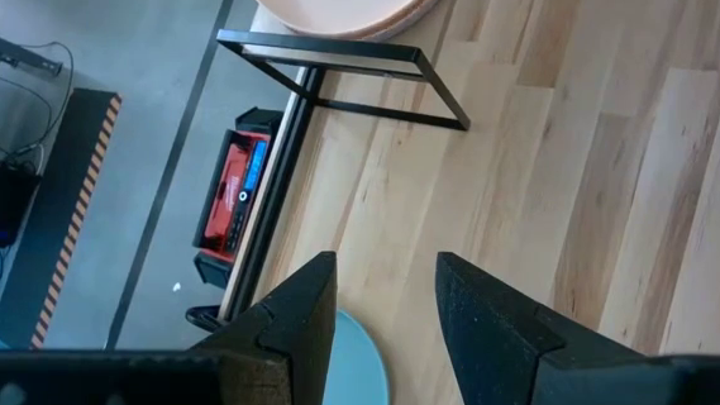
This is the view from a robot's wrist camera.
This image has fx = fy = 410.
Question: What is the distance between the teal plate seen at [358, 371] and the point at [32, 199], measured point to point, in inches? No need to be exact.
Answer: 108 in

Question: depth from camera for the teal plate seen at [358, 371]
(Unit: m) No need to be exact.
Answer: 0.44 m

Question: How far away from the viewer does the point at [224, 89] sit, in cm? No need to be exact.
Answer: 187 cm

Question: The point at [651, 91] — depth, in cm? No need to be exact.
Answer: 37 cm

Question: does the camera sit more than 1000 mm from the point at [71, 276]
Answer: Yes

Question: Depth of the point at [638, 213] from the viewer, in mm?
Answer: 361 mm

